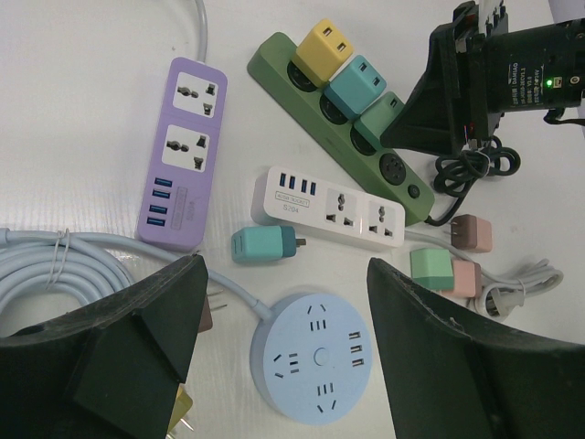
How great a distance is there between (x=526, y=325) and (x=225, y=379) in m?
0.415

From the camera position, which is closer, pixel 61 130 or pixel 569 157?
pixel 61 130

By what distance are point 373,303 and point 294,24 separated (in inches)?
14.39

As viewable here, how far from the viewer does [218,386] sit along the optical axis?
11.40 inches

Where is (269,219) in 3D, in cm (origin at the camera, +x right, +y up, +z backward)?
(-2.4, 0.3, -31.3)

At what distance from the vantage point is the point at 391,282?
11.0cm

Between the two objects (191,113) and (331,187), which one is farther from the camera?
(331,187)

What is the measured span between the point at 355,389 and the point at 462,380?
27.9cm

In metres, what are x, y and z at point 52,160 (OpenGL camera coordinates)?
(-0.184, 0.047, -0.267)

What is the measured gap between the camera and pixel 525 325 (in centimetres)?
47.9

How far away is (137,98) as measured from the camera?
0.304 metres

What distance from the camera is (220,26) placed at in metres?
0.354

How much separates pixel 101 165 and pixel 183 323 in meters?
0.214

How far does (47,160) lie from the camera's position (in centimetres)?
26.5

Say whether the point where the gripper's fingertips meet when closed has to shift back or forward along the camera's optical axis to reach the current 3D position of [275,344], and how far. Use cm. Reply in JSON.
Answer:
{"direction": "forward", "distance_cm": 13.9}

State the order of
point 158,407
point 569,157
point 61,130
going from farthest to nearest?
point 569,157
point 61,130
point 158,407

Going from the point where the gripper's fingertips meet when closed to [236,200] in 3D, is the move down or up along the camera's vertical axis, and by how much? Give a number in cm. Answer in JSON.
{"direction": "up", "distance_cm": 3.6}

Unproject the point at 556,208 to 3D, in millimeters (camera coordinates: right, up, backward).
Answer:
(418, 22, -569)

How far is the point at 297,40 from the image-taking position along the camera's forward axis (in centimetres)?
39.5

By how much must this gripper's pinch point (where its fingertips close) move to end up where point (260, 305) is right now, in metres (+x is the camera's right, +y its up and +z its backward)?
(-0.026, -0.054, -0.152)

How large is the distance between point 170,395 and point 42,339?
0.190 ft

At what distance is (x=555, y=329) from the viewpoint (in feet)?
1.662

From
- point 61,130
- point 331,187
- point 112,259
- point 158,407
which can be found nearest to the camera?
point 158,407

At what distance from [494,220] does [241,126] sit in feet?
1.210

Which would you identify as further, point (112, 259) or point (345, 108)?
point (345, 108)

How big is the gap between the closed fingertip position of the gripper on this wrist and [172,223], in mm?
149

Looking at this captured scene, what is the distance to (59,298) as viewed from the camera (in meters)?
0.249
